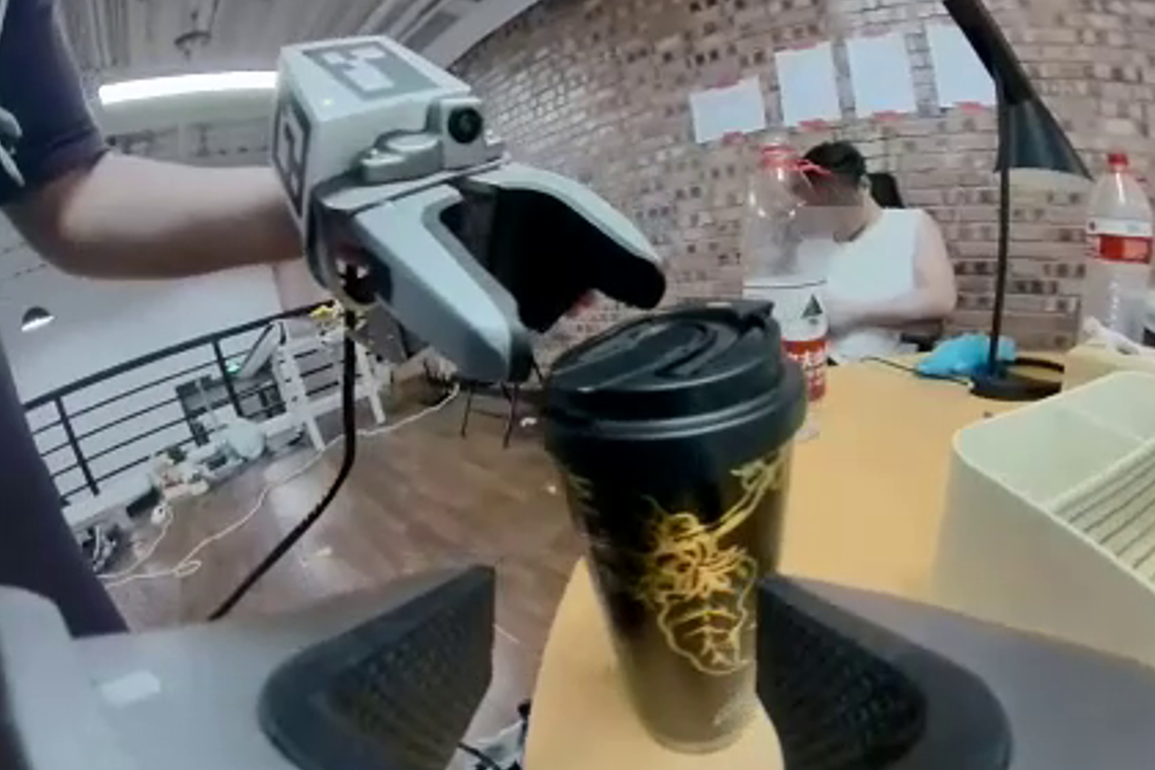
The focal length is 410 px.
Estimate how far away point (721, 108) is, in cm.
144.8
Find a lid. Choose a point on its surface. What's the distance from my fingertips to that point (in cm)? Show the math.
Where the fingertips would meet: pixel (592, 569), depth ≈ 10.7 cm
Lid: pixel (705, 358), depth ≈ 10.8 cm
Forward = object depth - fingertip depth = 10.8 - 10.7 = 0.1 cm
Right of the fingertips ≈ 3.0 cm
Down from the fingertips ≈ -5.7 cm
Distance = √(forward² + right² + down²) = √(0.1² + 3.0² + (-5.7)²) = 6.4 cm
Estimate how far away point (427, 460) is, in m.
2.153
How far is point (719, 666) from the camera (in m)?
0.128
